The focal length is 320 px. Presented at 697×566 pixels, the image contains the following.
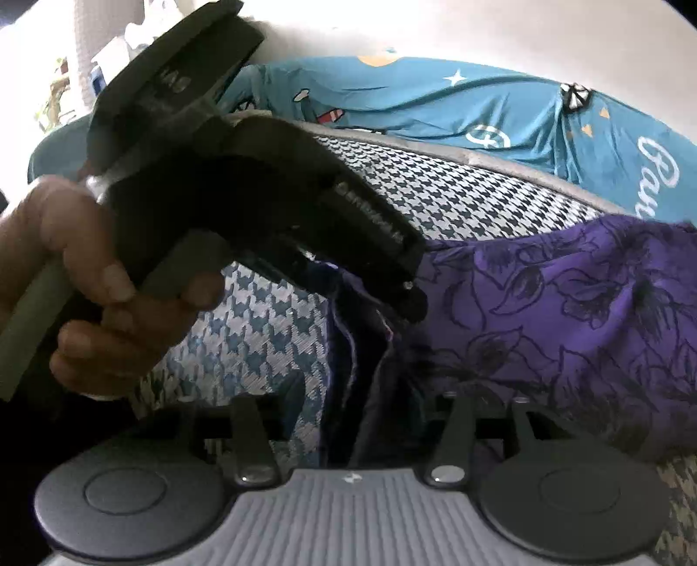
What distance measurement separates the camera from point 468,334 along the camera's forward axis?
7.12 inches

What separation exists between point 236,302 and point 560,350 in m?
0.21

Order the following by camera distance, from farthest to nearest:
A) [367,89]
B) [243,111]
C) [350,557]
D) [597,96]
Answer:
[243,111]
[367,89]
[597,96]
[350,557]

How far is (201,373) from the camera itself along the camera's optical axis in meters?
0.18

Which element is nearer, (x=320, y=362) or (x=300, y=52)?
(x=320, y=362)

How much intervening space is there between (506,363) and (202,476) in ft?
0.53

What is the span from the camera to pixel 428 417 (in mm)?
82

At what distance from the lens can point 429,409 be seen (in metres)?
0.09

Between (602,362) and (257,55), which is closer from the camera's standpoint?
(602,362)

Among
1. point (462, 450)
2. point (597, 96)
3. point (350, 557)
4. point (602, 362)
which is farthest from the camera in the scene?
point (597, 96)

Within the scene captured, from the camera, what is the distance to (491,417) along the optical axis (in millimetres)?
78

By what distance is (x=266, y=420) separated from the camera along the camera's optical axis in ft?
0.26

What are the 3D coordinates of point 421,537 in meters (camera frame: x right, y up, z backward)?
(0.010, -0.036, -0.039)

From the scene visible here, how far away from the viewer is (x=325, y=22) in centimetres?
53.5

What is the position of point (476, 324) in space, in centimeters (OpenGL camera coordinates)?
(7.4, -1.5, -18.5)

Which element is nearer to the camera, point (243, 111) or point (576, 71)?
point (576, 71)

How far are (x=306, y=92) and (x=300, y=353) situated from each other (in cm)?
60.3

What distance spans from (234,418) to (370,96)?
58.3 centimetres

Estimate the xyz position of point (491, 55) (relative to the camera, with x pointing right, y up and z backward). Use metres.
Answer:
(0.241, 0.425, -0.411)

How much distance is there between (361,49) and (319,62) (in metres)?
0.10

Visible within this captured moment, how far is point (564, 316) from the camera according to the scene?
180 millimetres

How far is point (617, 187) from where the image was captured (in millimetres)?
328

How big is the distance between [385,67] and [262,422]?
605 mm
